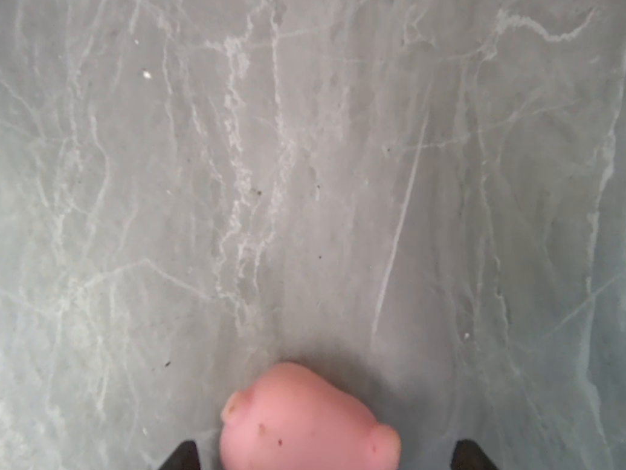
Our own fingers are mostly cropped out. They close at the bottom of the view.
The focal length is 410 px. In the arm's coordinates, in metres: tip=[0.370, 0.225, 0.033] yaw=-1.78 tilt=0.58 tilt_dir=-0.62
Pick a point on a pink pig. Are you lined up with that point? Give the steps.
Pink pig: pixel (310, 456)
Where the gripper would land: (321, 460)
Offset right in the image ≈ -0.004 m
Offset up in the image ≈ 0.003 m
Image right, in the arm's axes = (cos(yaw), sin(yaw)) = (cos(-1.78), sin(-1.78)) = (-0.208, -0.978)
Image up, in the arm's axes = (-sin(yaw), cos(yaw)) = (0.978, -0.208)
Move = offset right × image right + offset up × image up = -0.004 × (-0.208, -0.978) + 0.003 × (0.978, -0.208) = (0.004, 0.003) m
Goal = tip + move = (0.370, 0.225) + (0.004, 0.003) = (0.374, 0.228) m
Length of the move = √(0.004² + 0.003²) = 0.005 m
Lined up (within 0.02 m)? 0.005 < 0.02, so yes
